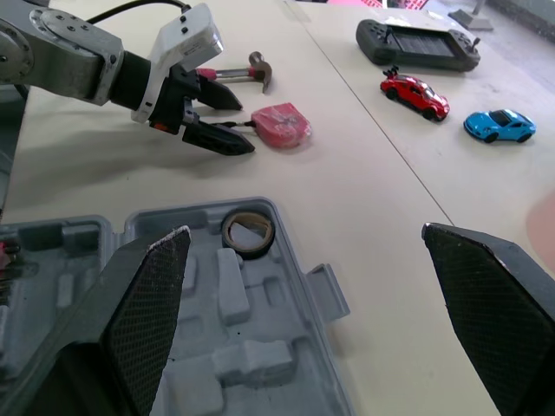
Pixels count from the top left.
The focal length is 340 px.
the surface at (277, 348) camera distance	217 millimeters.
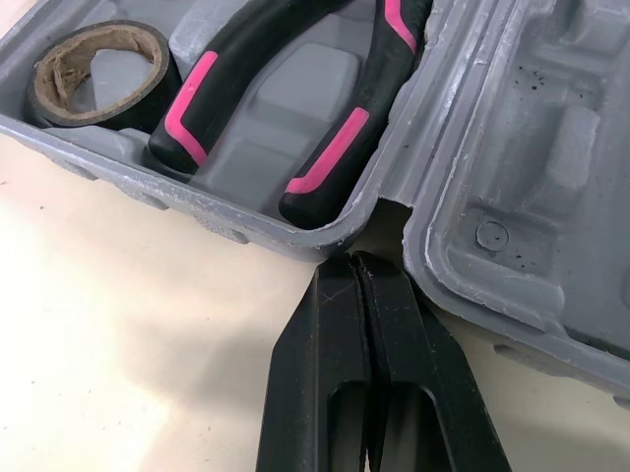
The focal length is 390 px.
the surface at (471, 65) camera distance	94 millimeters.
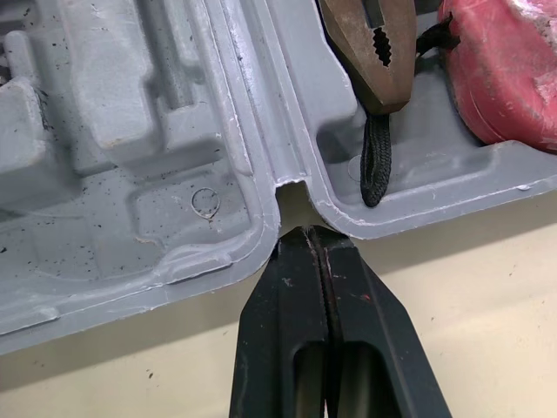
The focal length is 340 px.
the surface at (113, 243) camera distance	98 millimeters.
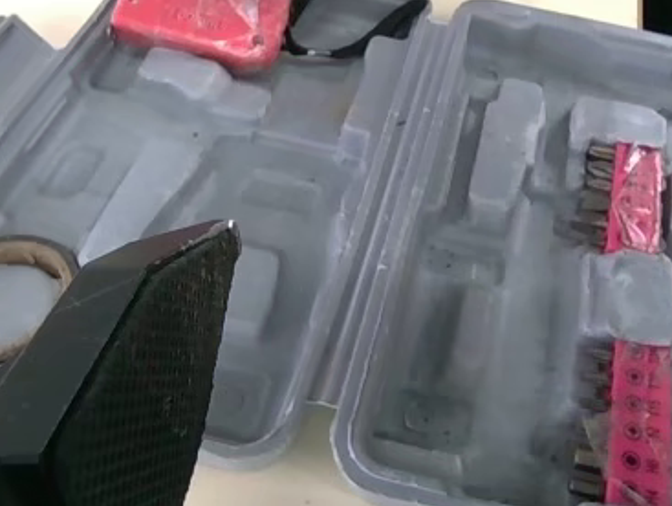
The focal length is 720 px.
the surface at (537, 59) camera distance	277 millimeters.
